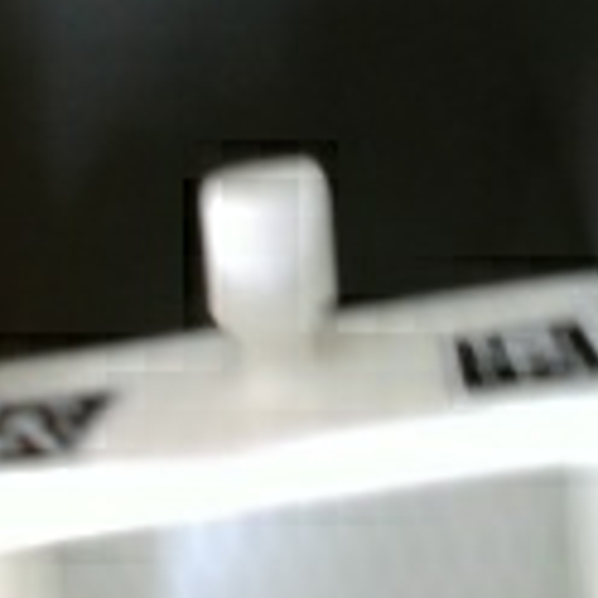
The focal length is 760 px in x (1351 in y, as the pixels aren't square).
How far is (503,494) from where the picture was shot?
140 millimetres

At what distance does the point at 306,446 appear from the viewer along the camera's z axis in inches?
3.94

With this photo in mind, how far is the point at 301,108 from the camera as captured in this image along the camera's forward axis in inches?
5.32

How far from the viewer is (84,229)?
14.3cm

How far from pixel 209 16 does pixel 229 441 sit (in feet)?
0.16

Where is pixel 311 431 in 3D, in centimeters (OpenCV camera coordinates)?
(0.2, 1.0, 10.2)

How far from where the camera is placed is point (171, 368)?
132mm

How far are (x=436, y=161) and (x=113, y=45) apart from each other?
5.8cm

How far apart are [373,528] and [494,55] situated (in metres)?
0.05

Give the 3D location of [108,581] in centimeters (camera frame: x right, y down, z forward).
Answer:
(-3.6, 3.0, 15.2)

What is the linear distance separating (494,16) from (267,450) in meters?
0.06

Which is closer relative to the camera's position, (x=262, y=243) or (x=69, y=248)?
(x=262, y=243)

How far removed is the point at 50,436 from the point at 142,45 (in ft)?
0.14

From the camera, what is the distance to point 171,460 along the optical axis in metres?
0.10

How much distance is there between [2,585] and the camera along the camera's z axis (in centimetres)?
14.7

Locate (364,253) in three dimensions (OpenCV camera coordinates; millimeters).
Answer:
(12, -5, 138)

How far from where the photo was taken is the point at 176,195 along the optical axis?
14.0 centimetres

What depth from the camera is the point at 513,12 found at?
0.421ft

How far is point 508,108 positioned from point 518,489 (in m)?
0.04

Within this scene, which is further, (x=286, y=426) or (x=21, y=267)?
(x=21, y=267)

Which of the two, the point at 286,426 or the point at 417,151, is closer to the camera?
the point at 286,426
